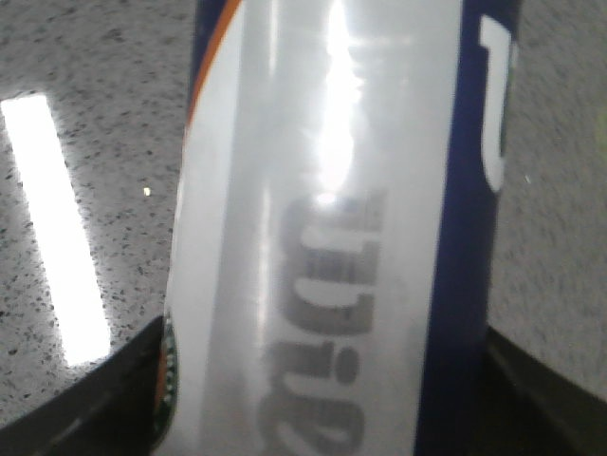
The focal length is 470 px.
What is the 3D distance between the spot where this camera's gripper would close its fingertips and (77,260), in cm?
14.9

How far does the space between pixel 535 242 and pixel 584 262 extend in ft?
0.117

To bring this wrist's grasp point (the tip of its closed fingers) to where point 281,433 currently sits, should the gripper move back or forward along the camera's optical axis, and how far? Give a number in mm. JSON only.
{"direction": "back", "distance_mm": 36}

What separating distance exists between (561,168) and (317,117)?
10.24 inches

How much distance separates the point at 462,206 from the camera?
8.4 cm

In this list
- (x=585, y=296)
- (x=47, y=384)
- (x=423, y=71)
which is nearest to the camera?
(x=423, y=71)

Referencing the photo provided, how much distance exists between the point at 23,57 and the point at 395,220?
0.220 m

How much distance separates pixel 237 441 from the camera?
8.1 cm

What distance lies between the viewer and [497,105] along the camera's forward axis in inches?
3.32

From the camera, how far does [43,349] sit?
21.1 centimetres

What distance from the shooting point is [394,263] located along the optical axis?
0.082 metres

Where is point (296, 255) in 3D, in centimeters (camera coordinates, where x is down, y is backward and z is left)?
(0.7, -8.1, 0.1)

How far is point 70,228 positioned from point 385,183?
18.5cm

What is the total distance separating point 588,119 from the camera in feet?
0.975

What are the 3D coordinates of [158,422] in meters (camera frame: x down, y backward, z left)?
(0.038, -0.088, 0.026)

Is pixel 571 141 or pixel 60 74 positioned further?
pixel 571 141

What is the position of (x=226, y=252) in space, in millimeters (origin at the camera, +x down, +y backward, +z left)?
(6, -84, 13)

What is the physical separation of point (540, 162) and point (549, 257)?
57mm

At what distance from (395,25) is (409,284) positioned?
0.045 m

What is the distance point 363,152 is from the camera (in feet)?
0.265

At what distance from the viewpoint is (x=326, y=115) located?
0.264ft

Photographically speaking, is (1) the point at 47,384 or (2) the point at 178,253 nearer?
(2) the point at 178,253

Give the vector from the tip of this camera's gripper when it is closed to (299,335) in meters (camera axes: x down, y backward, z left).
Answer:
(-0.011, 0.036, 0.003)

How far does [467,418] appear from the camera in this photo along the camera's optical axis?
85 mm

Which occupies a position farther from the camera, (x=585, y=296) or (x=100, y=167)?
(x=585, y=296)

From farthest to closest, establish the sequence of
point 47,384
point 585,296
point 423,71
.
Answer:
point 585,296 > point 47,384 > point 423,71

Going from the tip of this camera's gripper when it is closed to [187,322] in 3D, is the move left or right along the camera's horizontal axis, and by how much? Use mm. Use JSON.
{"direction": "left", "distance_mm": 24}
